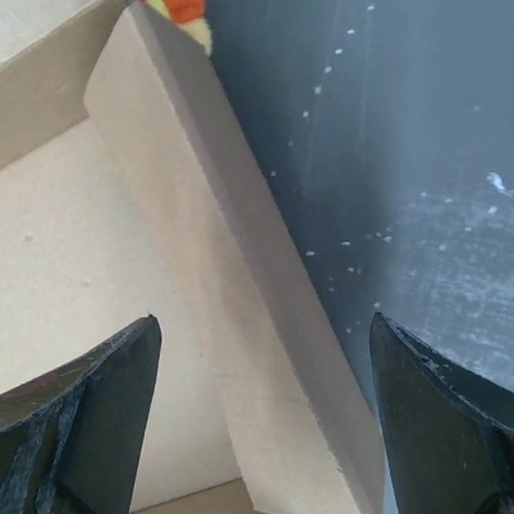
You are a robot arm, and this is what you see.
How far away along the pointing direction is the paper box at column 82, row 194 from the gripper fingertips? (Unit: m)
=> ~0.09 m.
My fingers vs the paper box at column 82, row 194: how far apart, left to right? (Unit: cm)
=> Left: 9 cm.
